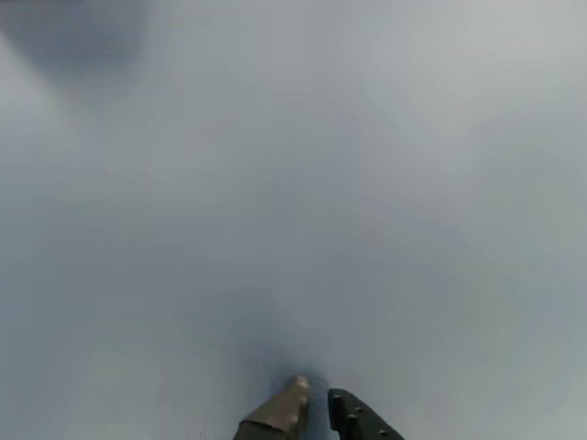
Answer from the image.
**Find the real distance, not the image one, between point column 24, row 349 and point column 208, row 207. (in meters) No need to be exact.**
approximately 0.09 meters

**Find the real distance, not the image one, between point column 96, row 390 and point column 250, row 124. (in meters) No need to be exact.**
approximately 0.13 meters

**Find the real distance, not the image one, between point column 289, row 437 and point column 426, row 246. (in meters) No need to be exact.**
approximately 0.09 meters

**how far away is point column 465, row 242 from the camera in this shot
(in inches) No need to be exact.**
approximately 6 inches

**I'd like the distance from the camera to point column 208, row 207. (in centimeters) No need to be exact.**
approximately 14 centimeters

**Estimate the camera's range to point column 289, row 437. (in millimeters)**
approximately 89 millimeters

